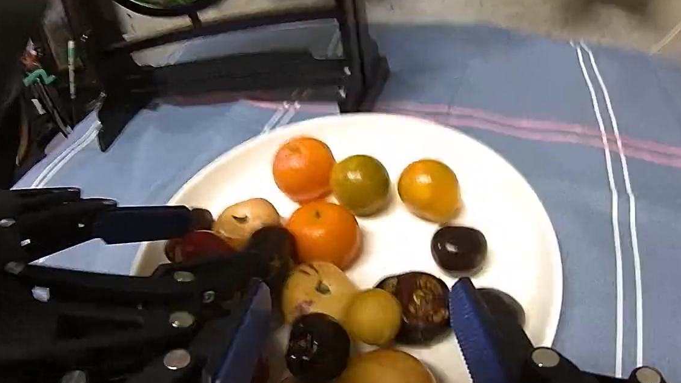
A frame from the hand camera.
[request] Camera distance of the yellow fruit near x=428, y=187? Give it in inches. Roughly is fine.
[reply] 9 inches
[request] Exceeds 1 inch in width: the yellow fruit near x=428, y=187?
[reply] yes
